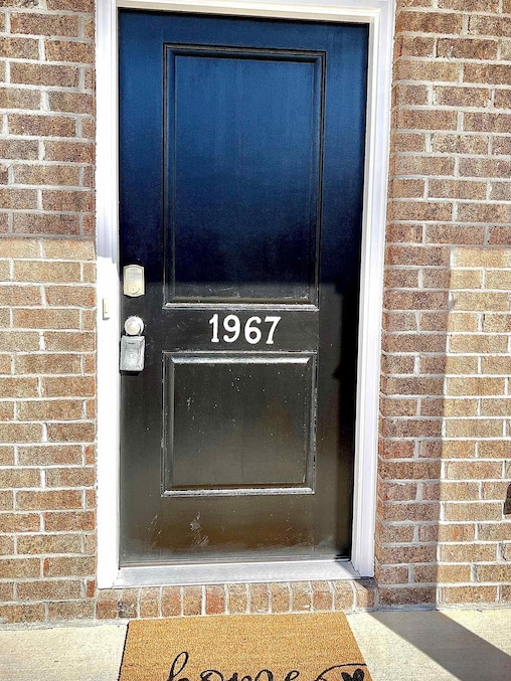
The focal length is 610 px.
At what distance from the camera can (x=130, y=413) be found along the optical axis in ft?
8.15

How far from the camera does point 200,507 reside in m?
2.57

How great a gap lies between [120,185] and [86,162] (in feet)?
0.64

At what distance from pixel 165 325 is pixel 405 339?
96 centimetres

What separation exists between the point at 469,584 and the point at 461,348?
0.98 meters

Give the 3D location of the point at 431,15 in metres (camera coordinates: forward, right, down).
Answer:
(2.22, 0.66, -1.21)

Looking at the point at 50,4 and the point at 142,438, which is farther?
the point at 142,438

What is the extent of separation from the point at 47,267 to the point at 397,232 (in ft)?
4.33

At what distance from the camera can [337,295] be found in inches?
98.5

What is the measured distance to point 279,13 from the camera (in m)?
2.28

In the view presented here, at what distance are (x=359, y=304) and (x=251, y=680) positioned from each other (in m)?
1.42

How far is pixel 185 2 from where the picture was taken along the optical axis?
2.21 meters

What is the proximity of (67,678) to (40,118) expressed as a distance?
194 cm

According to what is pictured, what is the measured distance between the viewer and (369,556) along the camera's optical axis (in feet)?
8.49

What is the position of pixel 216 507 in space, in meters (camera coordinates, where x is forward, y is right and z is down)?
(2.58, -0.16, 0.70)

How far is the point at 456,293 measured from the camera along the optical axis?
2.38m

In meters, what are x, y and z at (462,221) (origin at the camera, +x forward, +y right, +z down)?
(2.34, 0.80, -0.46)

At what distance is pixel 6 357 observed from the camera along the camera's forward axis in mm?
2258

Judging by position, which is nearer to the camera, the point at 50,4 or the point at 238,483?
the point at 50,4

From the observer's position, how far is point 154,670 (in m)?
2.13
